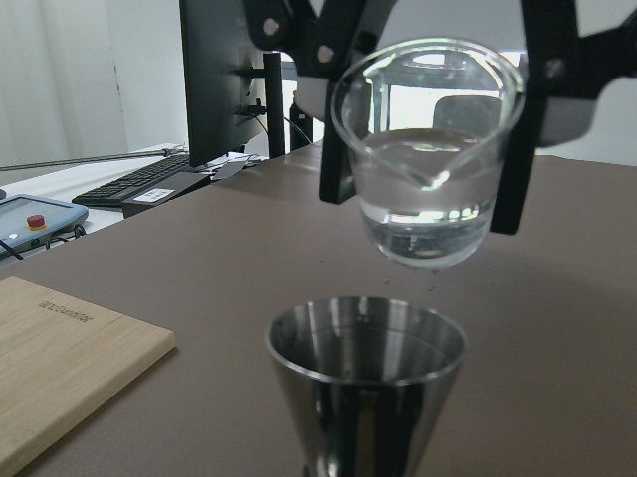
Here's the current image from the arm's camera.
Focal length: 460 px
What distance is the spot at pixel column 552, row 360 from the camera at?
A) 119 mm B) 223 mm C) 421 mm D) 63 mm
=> C
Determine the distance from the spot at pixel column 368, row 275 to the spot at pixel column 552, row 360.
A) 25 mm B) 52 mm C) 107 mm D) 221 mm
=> D
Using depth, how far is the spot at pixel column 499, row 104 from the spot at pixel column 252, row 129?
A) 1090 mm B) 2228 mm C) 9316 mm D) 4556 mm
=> A
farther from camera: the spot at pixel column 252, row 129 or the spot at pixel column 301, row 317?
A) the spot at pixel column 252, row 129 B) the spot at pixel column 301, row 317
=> A
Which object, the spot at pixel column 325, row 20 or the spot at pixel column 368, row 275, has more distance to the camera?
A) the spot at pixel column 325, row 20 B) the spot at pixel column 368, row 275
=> B
